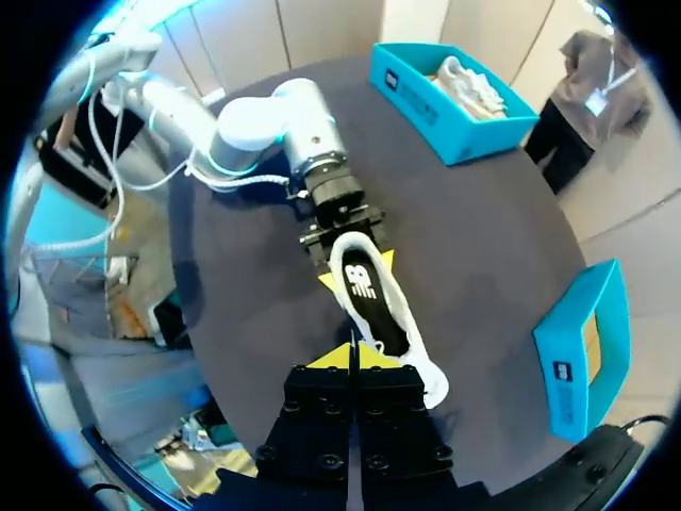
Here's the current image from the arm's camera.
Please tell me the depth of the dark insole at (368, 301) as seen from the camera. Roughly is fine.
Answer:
0.33 m
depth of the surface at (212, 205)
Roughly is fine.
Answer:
0.41 m
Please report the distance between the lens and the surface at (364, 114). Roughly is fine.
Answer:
0.47 m
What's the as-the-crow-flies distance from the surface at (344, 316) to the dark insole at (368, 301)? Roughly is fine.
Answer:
0.06 m
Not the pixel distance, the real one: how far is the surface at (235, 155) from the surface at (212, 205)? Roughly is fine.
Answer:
0.19 m
